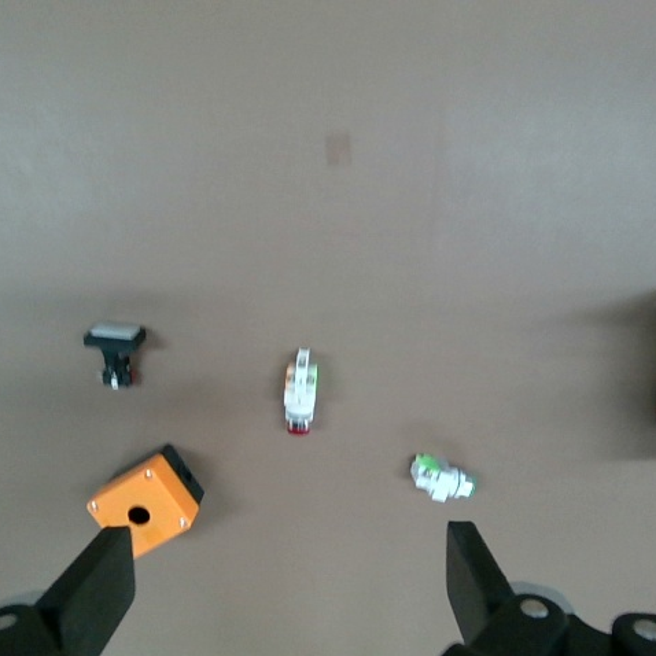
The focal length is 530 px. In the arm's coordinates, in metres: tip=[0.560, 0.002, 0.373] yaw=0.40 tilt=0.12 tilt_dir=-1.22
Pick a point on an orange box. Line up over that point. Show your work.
Orange box: at (146, 501)
Going straight down, the gripper lands at: (318, 318)
Offset right in the image ≈ -0.167 m
Offset up in the image ≈ -0.164 m
Image right, in the arm's axes = (cos(yaw), sin(yaw)) = (cos(0.40), sin(0.40)) = (0.921, 0.389)
Image up, in the arm's axes = (-sin(yaw), cos(yaw)) = (-0.389, 0.921)
Move = offset right × image right + offset up × image up = -0.167 × (0.921, 0.389) + (-0.164) × (-0.389, 0.921) = (-0.090, -0.216) m
Target = tip + move = (0.560, 0.002) + (-0.090, -0.216) = (0.470, -0.214) m
Length of the move = √((-0.090)² + (-0.216)²) = 0.234 m
Lined up to begin with (within 0.02 m)? 0.234 ≥ 0.02, so no
